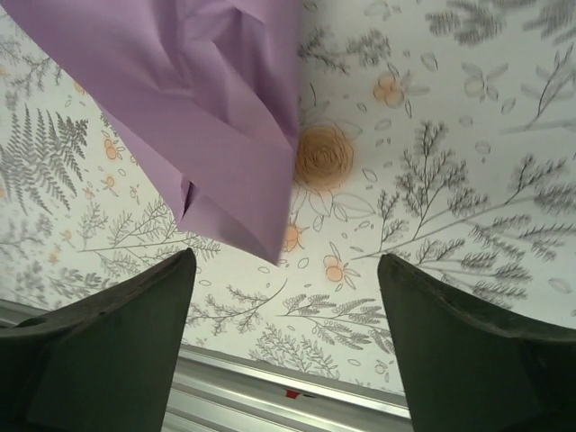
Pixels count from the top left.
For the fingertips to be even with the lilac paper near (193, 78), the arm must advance 8.4 centimetres.
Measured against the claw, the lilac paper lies left.
